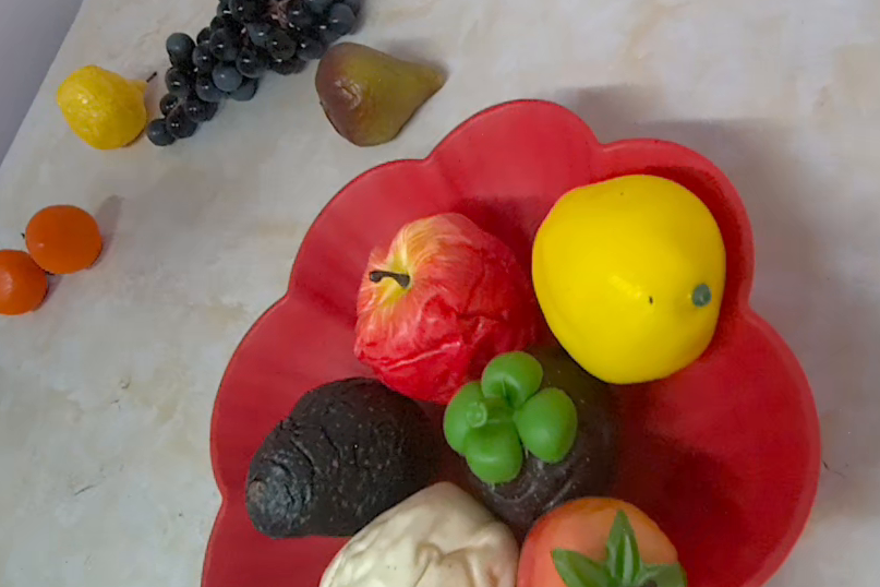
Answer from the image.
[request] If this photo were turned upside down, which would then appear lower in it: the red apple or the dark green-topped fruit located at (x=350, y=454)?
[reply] the red apple
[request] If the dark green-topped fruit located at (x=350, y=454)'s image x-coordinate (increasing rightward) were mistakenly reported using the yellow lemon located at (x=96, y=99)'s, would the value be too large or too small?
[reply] too small
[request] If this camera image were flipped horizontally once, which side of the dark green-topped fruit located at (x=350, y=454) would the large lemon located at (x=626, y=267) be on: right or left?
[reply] left
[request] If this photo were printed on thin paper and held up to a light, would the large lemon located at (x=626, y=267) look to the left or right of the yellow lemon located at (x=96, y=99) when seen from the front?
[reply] right
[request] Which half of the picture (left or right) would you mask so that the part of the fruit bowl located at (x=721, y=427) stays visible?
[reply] left
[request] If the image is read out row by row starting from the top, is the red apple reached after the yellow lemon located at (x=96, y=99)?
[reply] yes
